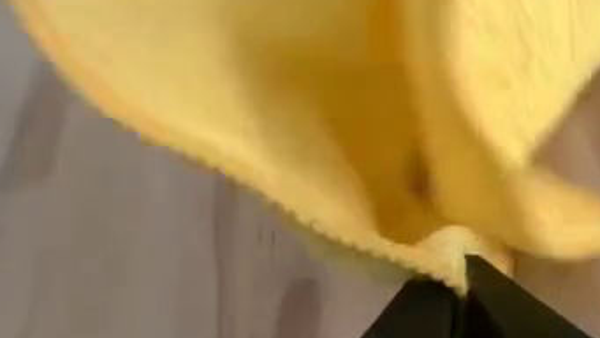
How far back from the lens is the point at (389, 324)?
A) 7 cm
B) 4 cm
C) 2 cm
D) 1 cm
A)
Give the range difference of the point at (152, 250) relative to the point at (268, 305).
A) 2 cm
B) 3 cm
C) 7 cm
B)
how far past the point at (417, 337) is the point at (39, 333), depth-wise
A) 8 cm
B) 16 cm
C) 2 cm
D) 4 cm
B)
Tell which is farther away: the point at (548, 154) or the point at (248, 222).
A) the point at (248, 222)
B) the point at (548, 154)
A)
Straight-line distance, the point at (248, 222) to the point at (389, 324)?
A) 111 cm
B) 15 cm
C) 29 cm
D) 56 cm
B)
